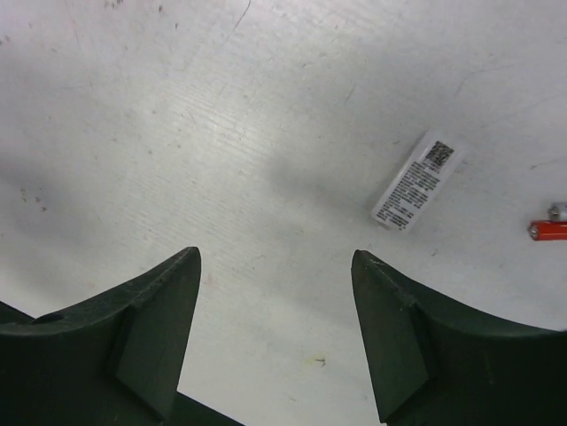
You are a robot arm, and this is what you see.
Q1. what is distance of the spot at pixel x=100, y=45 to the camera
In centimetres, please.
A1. It's roughly 19.5 centimetres from the lens.

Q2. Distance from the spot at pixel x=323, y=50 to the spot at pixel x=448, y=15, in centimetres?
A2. Best guess: 5.9 centimetres.

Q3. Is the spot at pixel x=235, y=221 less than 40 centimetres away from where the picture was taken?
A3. yep

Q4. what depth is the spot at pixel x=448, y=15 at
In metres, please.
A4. 0.159 metres.

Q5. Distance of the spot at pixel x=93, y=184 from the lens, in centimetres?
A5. About 23.3 centimetres from the camera.

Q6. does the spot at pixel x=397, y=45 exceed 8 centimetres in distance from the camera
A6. yep

